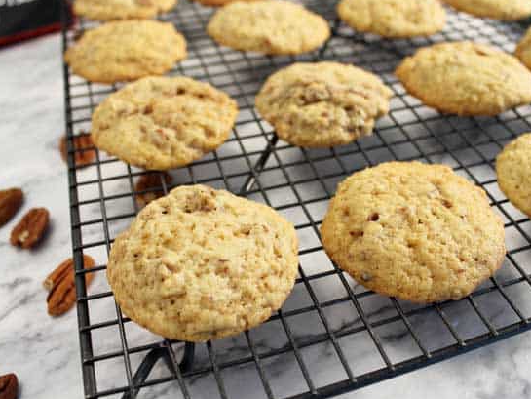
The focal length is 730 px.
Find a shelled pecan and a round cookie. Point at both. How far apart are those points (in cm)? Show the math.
Shelled pecan: at (64, 286), depth ≈ 29.3 cm
Round cookie: at (203, 265), depth ≈ 25.0 cm
Gap across the image ≈ 6.2 cm
Depth gap = 29.3 − 25.0 = 4.3 cm
Straight-line distance = √(gap across the image² + depth gap²) = √(6.2² + 4.3²) = 7.5 cm
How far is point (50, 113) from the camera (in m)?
0.40
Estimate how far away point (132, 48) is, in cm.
37.1
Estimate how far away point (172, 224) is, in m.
0.26
